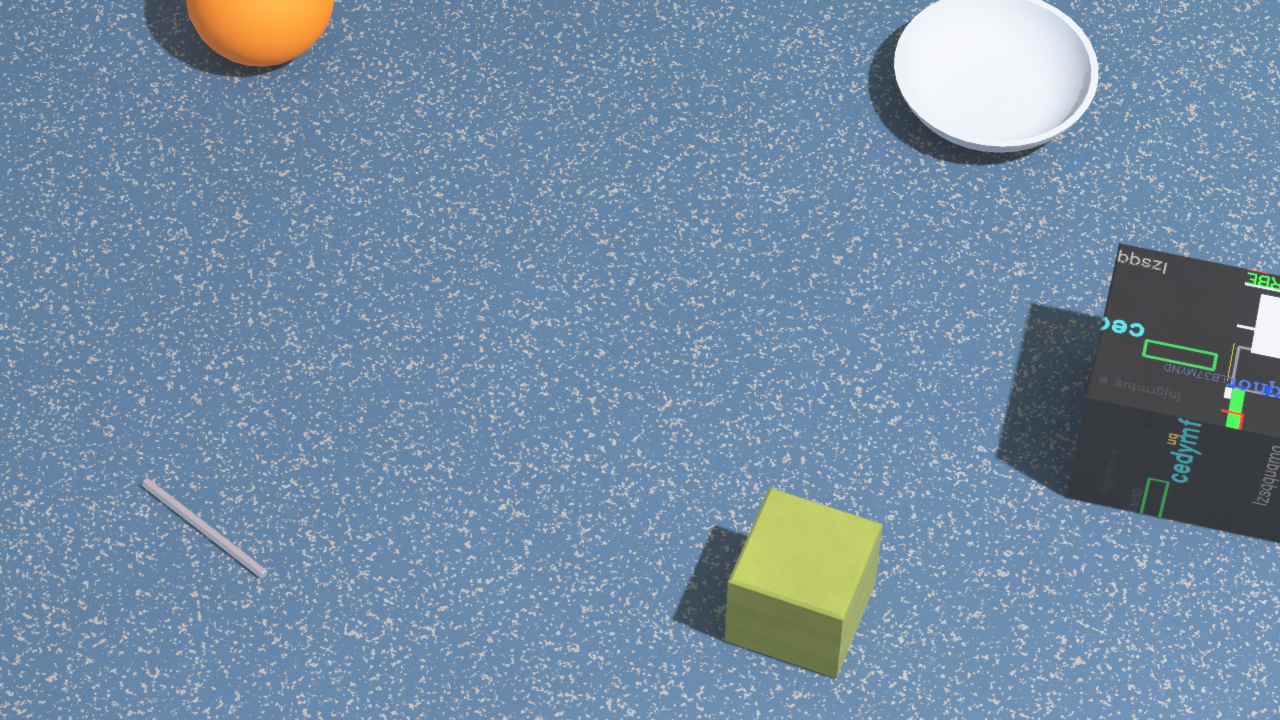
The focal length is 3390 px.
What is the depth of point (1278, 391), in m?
1.307
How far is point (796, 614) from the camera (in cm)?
128.7
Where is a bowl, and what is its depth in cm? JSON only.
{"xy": [996, 72], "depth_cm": 148.8}
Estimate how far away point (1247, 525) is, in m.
1.348
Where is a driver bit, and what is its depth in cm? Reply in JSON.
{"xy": [204, 528], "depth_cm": 134.9}
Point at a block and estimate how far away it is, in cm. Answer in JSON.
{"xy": [802, 582], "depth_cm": 128.6}
